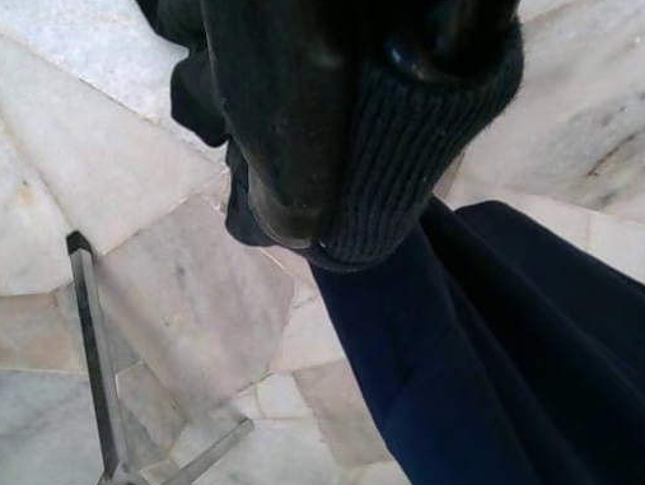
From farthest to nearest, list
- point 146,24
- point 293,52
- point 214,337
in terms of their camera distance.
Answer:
point 214,337
point 146,24
point 293,52

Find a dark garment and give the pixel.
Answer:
(410, 141)

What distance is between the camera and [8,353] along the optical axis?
30.72 inches

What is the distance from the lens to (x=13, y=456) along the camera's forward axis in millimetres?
859

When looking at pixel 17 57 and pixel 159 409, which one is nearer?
pixel 17 57

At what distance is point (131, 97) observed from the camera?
2.107ft

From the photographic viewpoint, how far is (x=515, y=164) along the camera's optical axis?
732 mm

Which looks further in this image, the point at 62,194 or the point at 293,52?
the point at 62,194

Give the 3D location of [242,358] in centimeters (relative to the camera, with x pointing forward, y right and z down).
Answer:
(82.4, -13.1, 18.9)

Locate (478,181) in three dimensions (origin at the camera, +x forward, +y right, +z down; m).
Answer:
(0.736, 0.226, -0.088)

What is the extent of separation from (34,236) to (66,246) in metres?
0.049

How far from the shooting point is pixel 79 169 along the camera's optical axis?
0.676m

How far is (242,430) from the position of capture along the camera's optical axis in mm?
848

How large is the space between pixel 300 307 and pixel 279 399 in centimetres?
18.5

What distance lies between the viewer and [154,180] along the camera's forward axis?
69.0 cm

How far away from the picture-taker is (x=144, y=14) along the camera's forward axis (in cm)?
60.5

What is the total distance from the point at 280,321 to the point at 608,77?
1.924ft

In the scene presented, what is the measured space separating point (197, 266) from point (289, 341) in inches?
7.69
